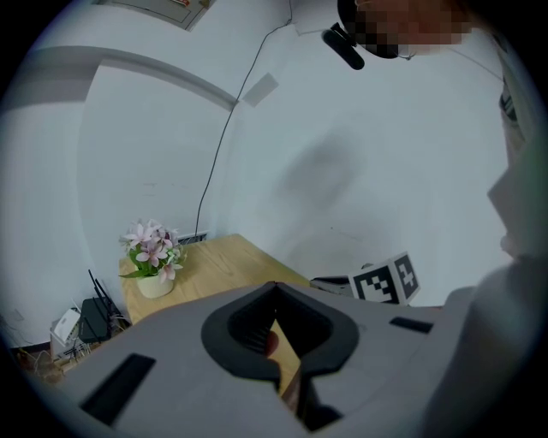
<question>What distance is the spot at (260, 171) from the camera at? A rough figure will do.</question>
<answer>Approximately 0.65 m</answer>
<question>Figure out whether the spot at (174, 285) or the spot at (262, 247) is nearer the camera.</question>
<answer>The spot at (174, 285)</answer>
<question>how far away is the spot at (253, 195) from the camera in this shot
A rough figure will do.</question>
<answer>Approximately 0.70 m</answer>
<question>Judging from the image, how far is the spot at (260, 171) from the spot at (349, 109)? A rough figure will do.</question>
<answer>Approximately 0.50 m</answer>
